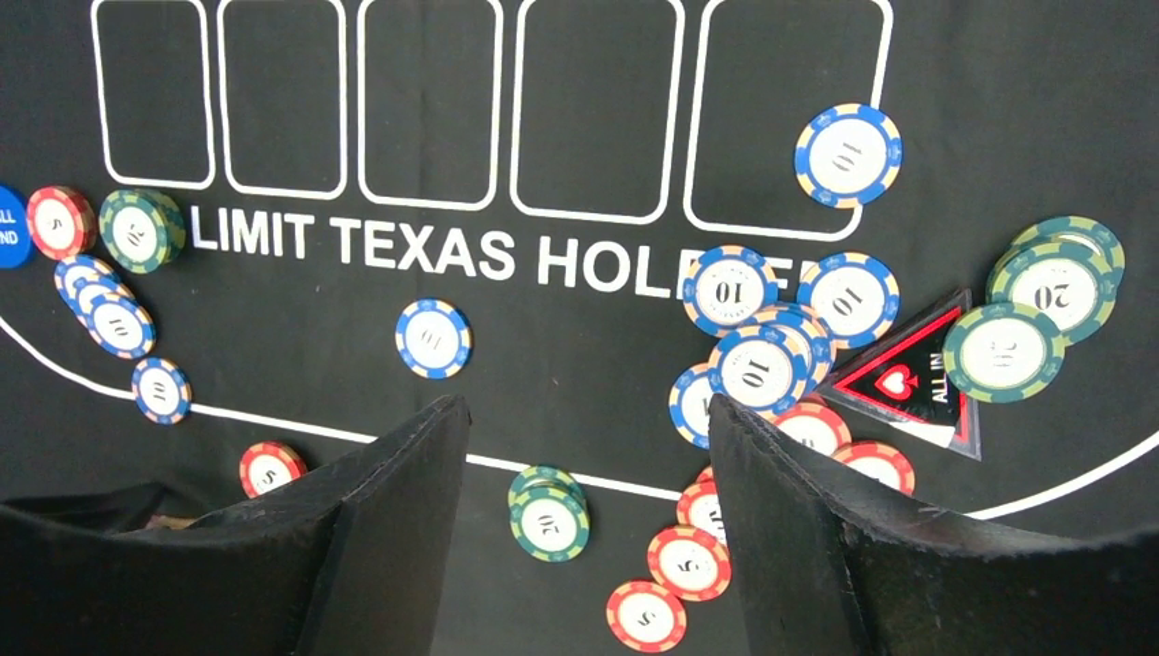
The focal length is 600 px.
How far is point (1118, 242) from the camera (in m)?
0.22
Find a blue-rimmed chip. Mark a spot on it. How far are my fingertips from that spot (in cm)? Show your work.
Where the fingertips would meet: pixel (582, 441), depth ≈ 14.8 cm
Blue-rimmed chip: pixel (432, 331), depth ≈ 29.1 cm
Ahead = object depth − fingertip depth = 29.1 − 14.8 = 14.3 cm
Right of the fingertips ≈ -7.5 cm
Down from the fingertips ≈ -2.8 cm
Total distance = √(ahead² + right² + down²) = √(14.3² + (-7.5)² + (-2.8)²) = 16.4 cm
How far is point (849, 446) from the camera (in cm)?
25.0
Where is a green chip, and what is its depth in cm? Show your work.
Pixel: (1003, 349)
Opposite edges: (1004, 302), (1004, 402)
Size in pixels = 402 − 302 = 100 px
Actual size ≈ 3.9 cm
Depth = focal length × actual size / size in pixels = 600 × 3.9 / 100 = 23.4 cm
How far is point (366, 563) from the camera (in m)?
0.08
